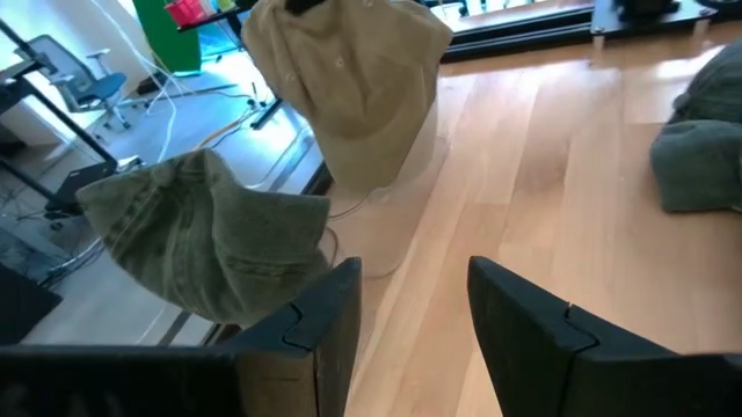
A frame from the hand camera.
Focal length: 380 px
### The grey hat at (697, 146) is to the right of the end effector, true? Return a boolean.
True

### Estimate the camera's range to the grey hat at (697, 146).
29.8 cm.

### Looking through the gripper camera, what's the vertical distance between the gripper's aim line and the grey hat at (697, 146)?
0.3 cm up.

